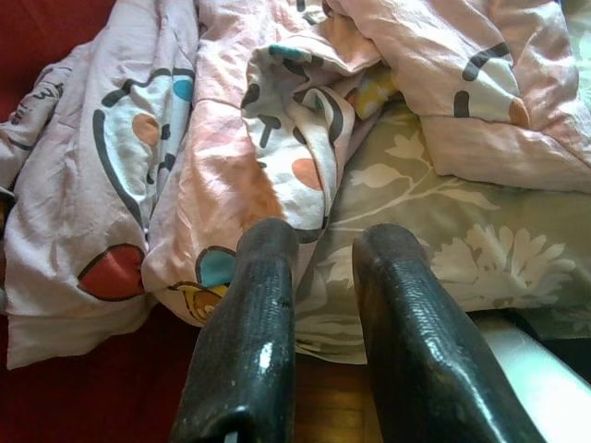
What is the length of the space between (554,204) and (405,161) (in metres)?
0.11

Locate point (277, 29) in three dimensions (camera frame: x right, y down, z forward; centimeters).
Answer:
(-2.3, -21.9, 42.3)

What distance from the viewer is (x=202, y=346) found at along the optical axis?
6.2 cm

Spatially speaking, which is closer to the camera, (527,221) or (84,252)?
(527,221)

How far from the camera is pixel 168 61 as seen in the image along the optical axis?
387 millimetres

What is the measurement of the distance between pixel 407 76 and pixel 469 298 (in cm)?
18.2

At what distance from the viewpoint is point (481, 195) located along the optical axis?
28.0cm

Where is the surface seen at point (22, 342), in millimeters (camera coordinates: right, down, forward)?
(-229, 103, 305)

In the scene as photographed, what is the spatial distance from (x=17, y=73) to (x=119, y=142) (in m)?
0.15

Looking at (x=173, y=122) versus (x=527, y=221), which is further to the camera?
(x=173, y=122)

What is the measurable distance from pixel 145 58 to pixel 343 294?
316mm

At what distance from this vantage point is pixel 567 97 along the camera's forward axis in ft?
0.84

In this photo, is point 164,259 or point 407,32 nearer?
point 407,32

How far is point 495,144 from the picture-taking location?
0.26 metres

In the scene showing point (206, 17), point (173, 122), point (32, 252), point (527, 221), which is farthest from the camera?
point (206, 17)

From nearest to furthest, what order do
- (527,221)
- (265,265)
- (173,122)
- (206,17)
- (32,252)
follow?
(265,265) < (527,221) < (32,252) < (173,122) < (206,17)

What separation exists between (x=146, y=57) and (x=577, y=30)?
41.2 centimetres

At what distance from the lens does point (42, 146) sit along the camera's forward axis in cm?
33.6

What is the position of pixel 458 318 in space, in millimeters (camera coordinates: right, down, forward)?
(27, 17, 61)

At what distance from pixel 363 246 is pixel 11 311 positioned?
33.3 cm

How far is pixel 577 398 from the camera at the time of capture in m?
0.24

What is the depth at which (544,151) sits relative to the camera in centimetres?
25.4

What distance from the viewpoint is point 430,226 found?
0.29 m
